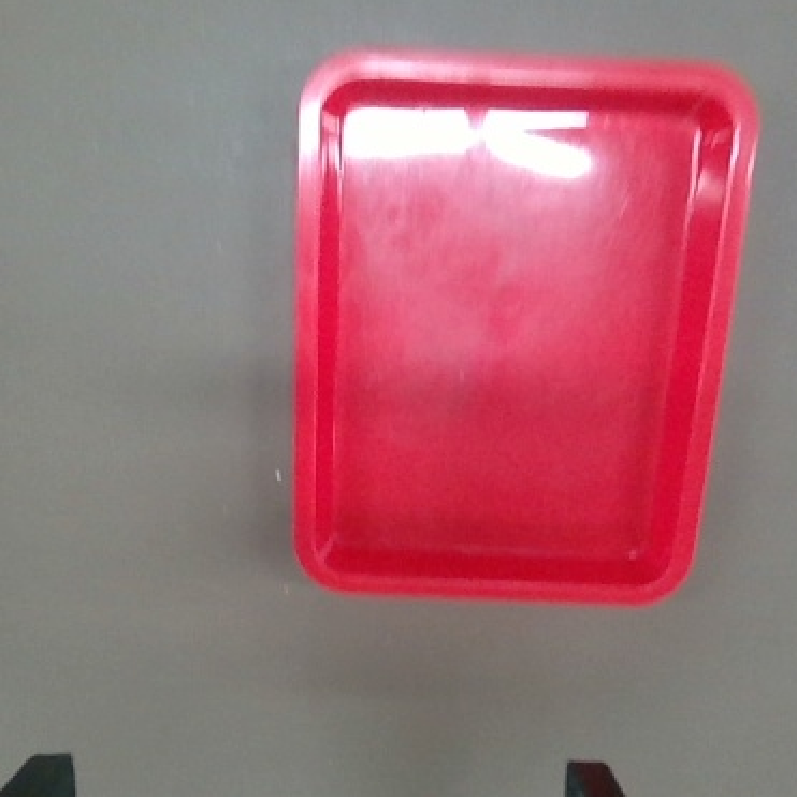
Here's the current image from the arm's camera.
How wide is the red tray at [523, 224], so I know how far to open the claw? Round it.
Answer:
Around 26 cm.
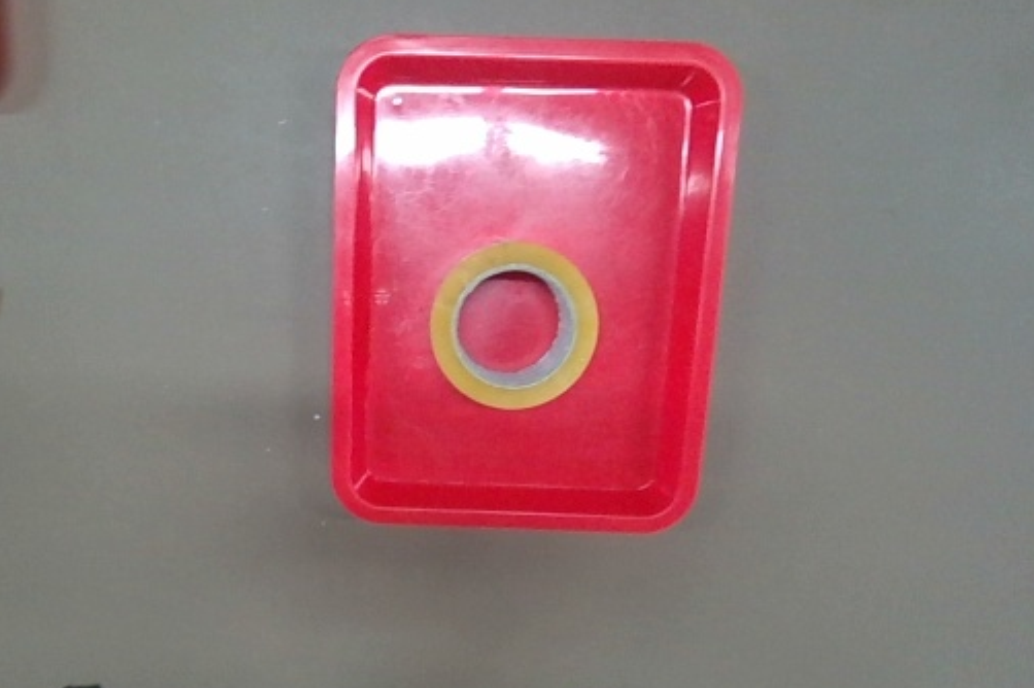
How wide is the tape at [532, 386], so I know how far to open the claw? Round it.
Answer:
Around 11 cm.
